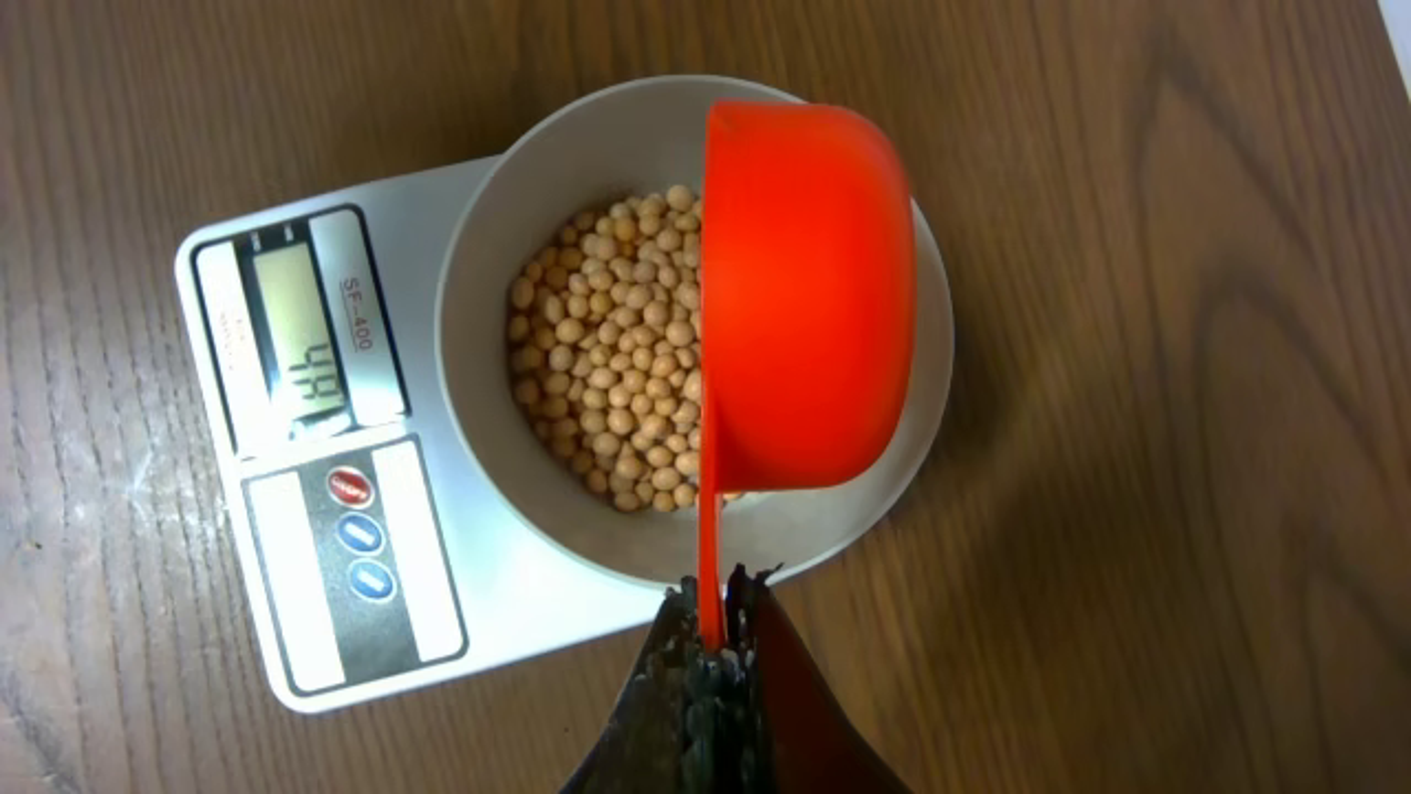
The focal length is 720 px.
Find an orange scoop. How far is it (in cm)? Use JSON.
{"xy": [805, 239], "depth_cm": 9.5}
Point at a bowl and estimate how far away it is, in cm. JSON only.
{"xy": [614, 146], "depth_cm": 17.7}
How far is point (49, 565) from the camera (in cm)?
22.1
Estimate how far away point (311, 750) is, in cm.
22.6
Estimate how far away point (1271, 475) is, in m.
0.27
